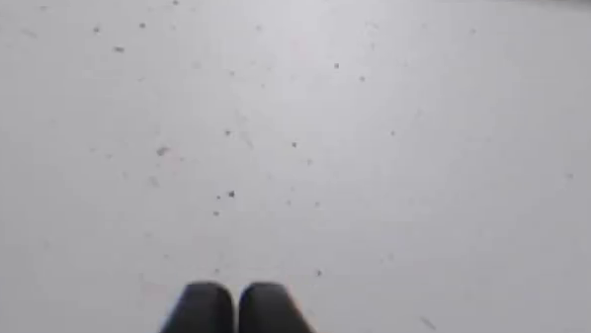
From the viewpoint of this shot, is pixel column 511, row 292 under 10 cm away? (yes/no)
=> no
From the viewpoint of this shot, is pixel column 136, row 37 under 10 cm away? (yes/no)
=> no
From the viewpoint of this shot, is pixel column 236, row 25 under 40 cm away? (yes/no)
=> yes
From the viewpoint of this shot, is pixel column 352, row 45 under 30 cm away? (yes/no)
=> yes
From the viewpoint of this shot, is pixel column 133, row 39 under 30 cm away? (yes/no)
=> yes
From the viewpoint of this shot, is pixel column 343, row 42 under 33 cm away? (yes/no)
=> yes
